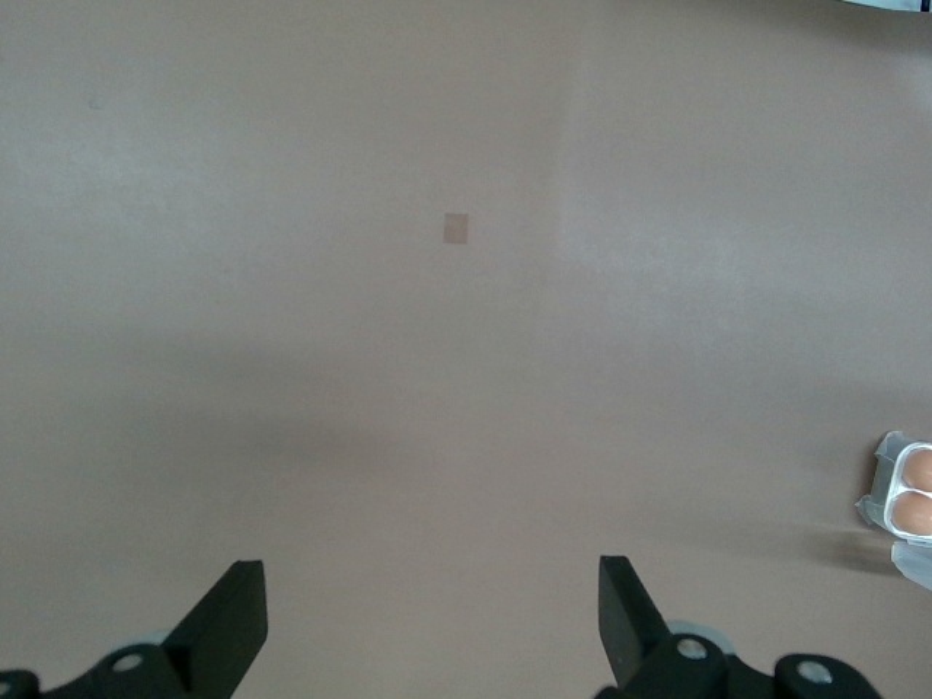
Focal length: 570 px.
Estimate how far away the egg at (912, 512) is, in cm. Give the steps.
Real size ≈ 4.0 cm
Opposite edges: (912, 492), (912, 533)
Apparent size = 533 - 492 = 41 px
Depth = focal length · real size / apparent size = 570 · 4.0 / 41 = 55.6 cm
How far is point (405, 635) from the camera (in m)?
0.603
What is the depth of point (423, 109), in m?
0.548
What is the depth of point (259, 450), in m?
0.579
